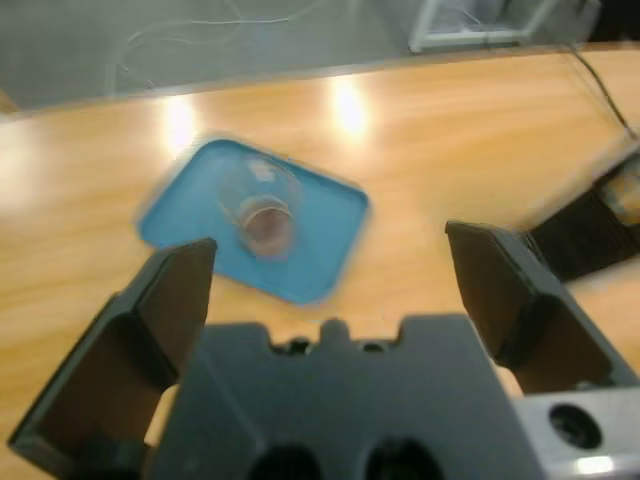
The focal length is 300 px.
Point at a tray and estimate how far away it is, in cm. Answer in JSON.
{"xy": [185, 214], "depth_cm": 34.8}
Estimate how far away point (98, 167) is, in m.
0.37
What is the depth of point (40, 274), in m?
0.31
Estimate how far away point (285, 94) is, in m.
0.43
